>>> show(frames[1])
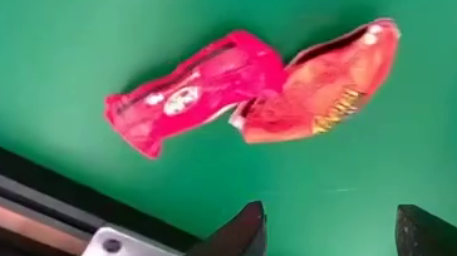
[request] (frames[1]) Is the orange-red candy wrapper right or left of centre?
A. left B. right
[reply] B.
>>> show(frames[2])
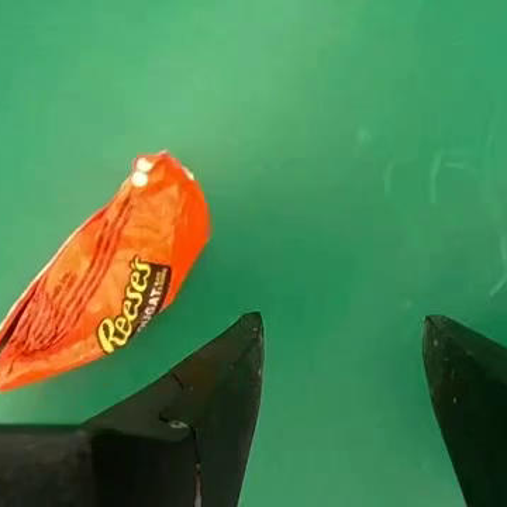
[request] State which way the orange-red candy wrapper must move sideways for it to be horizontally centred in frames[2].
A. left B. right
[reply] B.
